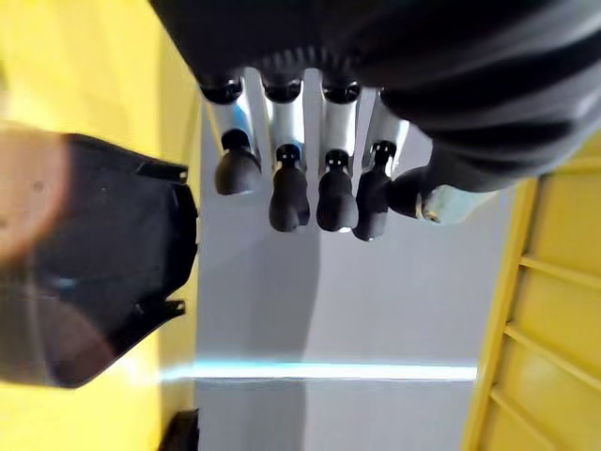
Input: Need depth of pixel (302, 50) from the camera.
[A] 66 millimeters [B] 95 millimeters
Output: [A] 66 millimeters
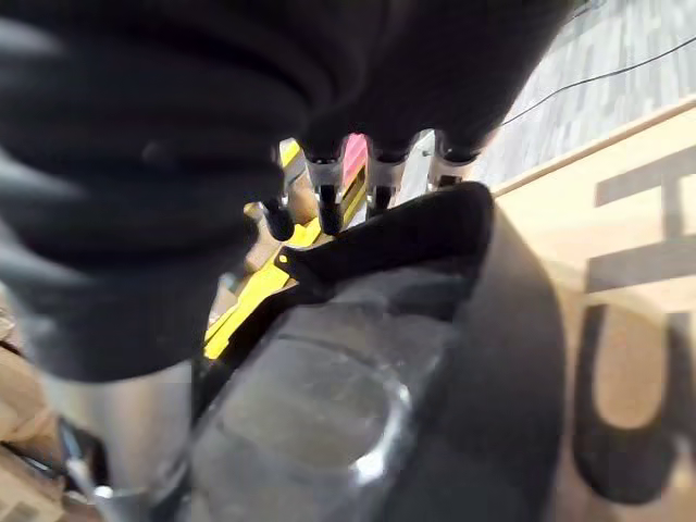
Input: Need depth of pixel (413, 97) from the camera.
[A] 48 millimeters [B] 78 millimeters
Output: [B] 78 millimeters
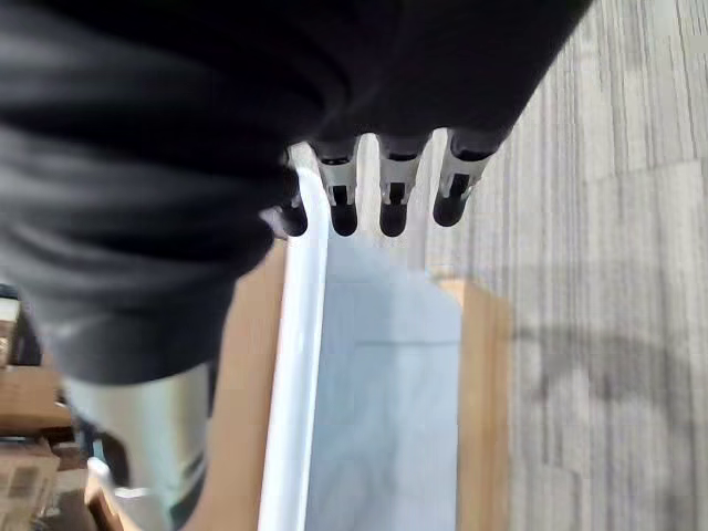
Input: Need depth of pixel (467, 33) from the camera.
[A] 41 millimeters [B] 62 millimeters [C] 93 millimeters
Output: [B] 62 millimeters
